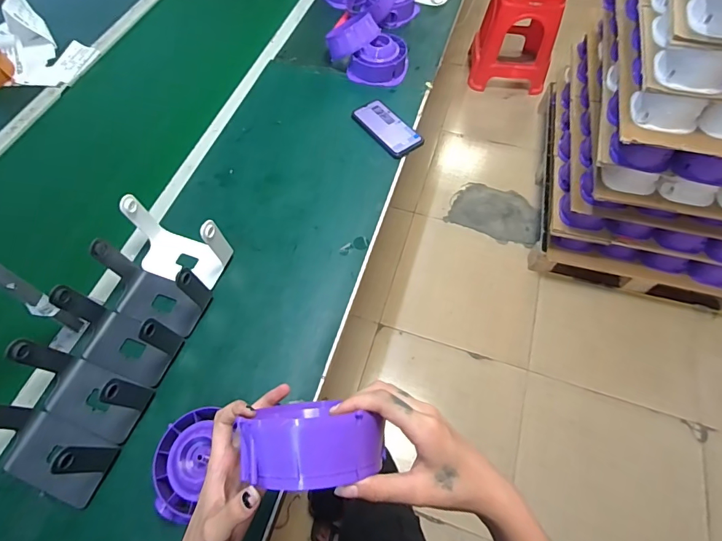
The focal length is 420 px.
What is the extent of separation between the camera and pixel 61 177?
85.6 centimetres

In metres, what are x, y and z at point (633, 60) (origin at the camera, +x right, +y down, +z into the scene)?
(0.715, -0.556, 1.147)

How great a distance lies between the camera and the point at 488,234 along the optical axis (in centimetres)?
176.1

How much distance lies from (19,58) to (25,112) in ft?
0.718

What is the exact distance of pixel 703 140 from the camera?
41.11 inches

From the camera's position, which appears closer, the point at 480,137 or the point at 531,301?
the point at 531,301

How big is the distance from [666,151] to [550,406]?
0.807m

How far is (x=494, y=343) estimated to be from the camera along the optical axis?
5.057 ft

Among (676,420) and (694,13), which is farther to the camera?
(676,420)

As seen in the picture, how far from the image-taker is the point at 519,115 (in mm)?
2121

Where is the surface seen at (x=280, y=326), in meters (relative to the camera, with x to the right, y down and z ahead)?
(-0.134, 0.091, 0.697)

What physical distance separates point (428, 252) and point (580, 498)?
0.929m

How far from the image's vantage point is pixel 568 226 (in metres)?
1.433

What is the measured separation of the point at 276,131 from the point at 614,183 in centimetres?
97.3

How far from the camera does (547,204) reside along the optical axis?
162.3cm

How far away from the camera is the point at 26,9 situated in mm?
1038

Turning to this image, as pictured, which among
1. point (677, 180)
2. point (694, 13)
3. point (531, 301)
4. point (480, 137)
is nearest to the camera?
point (694, 13)

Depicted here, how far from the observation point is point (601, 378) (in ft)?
4.803

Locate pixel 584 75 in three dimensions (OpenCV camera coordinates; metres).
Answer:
(0.814, -0.715, 1.581)

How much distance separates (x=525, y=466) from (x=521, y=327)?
0.457m

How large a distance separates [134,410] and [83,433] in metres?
0.081

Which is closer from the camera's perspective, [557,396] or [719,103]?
[719,103]

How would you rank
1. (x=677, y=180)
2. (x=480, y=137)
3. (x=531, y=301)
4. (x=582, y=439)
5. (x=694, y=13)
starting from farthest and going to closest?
1. (x=480, y=137)
2. (x=531, y=301)
3. (x=582, y=439)
4. (x=677, y=180)
5. (x=694, y=13)
